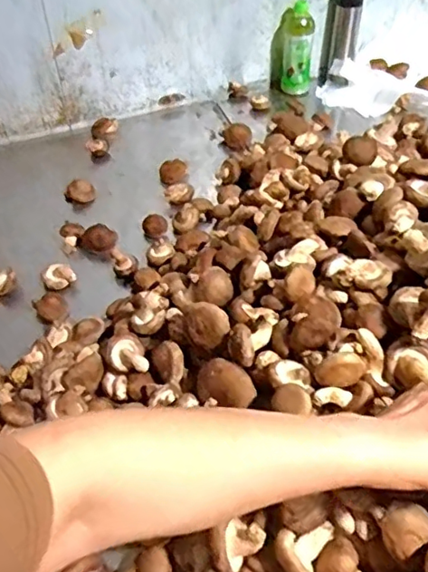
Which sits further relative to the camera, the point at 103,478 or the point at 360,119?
the point at 360,119

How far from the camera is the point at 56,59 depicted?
1.011m

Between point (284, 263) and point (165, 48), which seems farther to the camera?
point (165, 48)

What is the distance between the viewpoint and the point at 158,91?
1.153 m

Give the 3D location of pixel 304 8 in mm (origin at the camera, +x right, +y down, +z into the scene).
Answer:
(186, -568, 1099)

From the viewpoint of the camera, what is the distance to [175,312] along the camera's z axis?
2.377 feet

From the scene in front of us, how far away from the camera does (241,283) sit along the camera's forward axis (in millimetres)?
741

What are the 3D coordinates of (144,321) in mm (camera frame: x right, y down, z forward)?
(-91, 43, 718)

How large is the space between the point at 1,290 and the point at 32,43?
1.693 ft

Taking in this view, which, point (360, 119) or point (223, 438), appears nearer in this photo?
point (223, 438)

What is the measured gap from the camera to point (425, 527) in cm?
54.3

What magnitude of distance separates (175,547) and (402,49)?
1079 mm

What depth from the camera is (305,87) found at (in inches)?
47.06

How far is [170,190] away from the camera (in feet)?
3.214

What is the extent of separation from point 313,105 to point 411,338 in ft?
2.396

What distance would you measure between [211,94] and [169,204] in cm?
35.7

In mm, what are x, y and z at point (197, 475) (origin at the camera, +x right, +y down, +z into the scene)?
(-12, 120, 382)

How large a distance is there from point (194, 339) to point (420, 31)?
0.938 m

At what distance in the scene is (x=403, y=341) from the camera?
629 millimetres

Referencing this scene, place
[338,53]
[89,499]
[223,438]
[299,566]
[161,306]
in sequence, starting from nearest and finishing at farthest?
[89,499], [223,438], [299,566], [161,306], [338,53]

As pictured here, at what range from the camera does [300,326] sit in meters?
0.639

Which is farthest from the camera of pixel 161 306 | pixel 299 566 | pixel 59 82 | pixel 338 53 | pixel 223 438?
pixel 338 53

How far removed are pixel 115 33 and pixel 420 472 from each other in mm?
936
